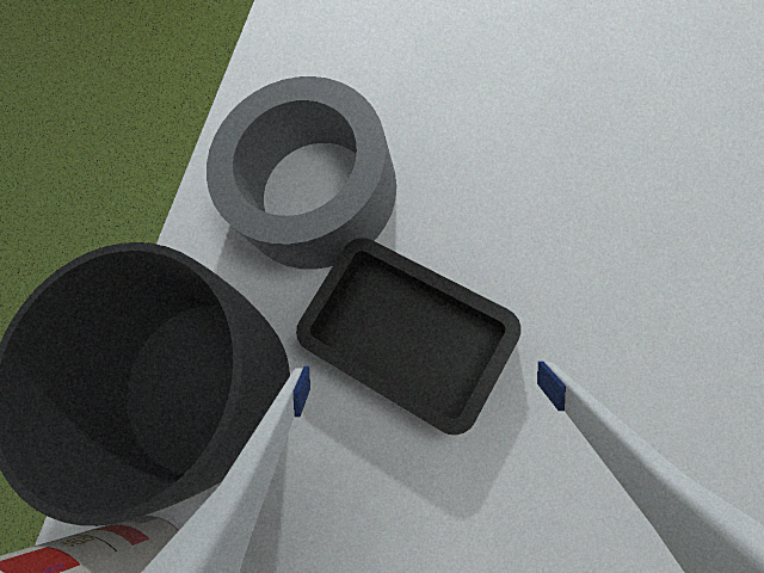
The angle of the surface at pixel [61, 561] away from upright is 0 degrees.
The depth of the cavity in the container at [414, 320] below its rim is 0.020 m.
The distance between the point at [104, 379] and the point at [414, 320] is 0.192 m.
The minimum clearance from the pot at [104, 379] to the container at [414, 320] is 0.012 m.
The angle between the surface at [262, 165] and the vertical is 0 degrees.
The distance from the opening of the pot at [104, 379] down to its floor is 0.085 m.
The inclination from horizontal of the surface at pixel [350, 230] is 90 degrees.
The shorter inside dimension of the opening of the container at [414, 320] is 0.058 m.
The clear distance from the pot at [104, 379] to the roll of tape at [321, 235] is 0.028 m.
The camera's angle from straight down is 18 degrees.
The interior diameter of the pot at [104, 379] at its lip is 0.120 m.
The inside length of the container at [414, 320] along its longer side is 0.096 m.
